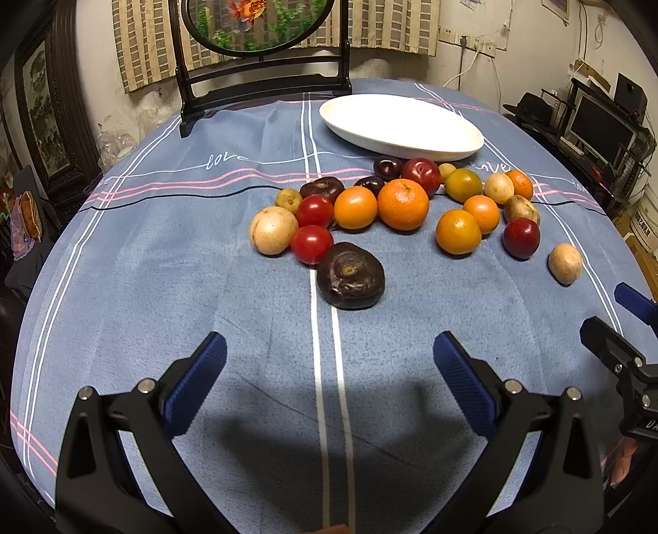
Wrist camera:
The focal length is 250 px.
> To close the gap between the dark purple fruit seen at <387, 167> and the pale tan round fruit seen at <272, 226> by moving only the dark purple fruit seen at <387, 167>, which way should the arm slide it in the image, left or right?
left
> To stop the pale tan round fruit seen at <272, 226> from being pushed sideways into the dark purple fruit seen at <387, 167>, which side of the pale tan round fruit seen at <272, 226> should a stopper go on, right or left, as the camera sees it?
right
